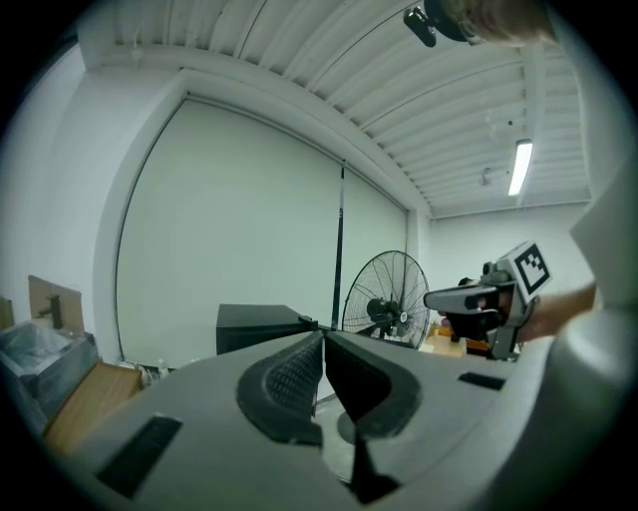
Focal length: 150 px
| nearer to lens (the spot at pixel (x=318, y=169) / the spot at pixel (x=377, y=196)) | The spot at pixel (x=318, y=169) |
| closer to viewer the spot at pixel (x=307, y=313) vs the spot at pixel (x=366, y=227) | The spot at pixel (x=307, y=313) |
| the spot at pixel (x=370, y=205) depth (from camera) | 1.85 metres |
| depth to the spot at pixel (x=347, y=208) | 1.58 metres |
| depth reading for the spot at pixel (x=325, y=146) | 1.38 metres |
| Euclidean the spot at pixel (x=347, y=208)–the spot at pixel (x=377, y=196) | 0.72 metres |
